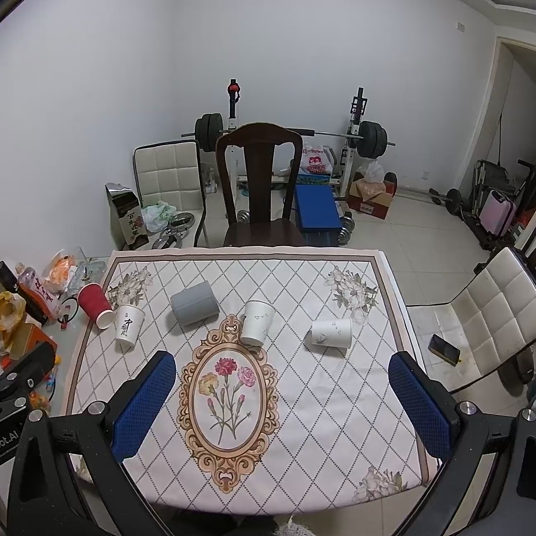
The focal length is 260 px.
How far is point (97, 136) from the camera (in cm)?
76.9
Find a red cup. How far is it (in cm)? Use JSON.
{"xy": [92, 300], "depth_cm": 52.7}
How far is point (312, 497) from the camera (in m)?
0.351
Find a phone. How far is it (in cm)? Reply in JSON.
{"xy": [447, 352], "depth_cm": 85.6}
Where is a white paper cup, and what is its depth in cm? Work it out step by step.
Position in the image: (259, 313)
Opposite edges: (254, 345), (261, 301)
Size in the image = sqrt((261 - 254)^2 + (345 - 301)^2) = 45 px
True size: about 9.8 cm
Depth = focal length * true size / size in the image = 260 * 9.8 / 45 = 56.6 cm
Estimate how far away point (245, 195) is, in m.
2.291
